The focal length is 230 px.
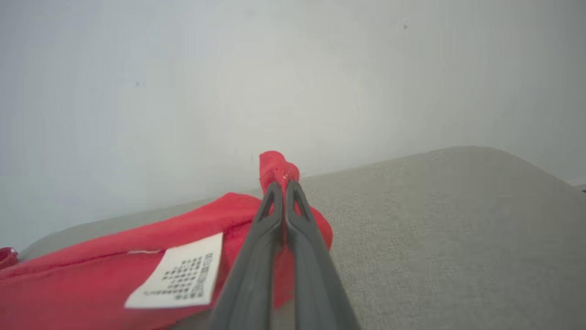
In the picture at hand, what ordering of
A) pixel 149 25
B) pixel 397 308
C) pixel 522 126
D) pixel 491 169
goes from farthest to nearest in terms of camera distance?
pixel 522 126, pixel 149 25, pixel 491 169, pixel 397 308

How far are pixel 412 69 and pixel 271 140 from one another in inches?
13.83

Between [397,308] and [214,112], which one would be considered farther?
[214,112]

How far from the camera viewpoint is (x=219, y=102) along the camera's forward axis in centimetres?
52.6

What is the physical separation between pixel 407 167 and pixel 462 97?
26.7cm

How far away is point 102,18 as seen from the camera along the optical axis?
446mm

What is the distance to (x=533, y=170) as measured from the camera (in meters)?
0.309

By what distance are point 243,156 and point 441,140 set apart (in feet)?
1.622

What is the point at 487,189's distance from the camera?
289 mm

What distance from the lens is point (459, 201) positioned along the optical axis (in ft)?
0.917

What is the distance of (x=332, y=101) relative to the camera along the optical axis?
0.511 metres

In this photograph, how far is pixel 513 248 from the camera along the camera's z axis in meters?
0.209

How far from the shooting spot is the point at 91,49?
47.8 cm

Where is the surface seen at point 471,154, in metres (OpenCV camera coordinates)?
(0.307, -0.051, 0.381)

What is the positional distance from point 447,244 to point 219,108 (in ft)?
1.690

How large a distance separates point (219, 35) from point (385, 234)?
491 mm

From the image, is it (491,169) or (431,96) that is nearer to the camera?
(491,169)

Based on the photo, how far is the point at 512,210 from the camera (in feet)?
0.817

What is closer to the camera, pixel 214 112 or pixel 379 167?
pixel 379 167

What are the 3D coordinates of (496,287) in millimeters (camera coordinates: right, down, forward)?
(174, 89, 184)

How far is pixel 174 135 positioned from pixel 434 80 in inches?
24.70

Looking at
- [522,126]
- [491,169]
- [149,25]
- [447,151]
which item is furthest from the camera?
[522,126]

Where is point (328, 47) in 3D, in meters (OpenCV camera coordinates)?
(0.070, -0.280, 0.457)
